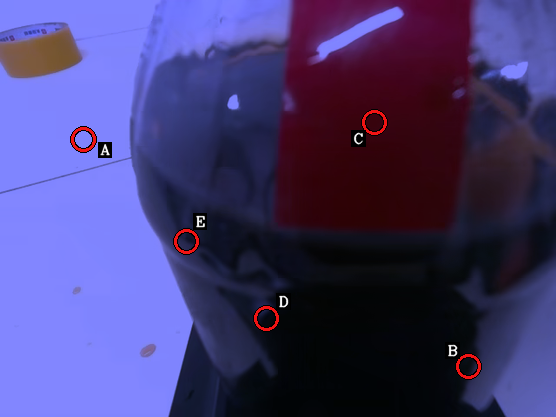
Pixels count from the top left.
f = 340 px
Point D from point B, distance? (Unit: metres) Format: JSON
{"result_m": 0.055}
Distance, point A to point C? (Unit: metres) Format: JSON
{"result_m": 0.253}
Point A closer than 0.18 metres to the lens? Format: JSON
{"result": false}
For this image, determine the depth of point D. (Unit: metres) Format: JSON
{"result_m": 0.092}
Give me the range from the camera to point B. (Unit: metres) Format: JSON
{"result_m": 0.090}
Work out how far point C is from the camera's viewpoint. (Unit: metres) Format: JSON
{"result_m": 0.109}
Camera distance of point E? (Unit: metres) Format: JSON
{"result_m": 0.106}
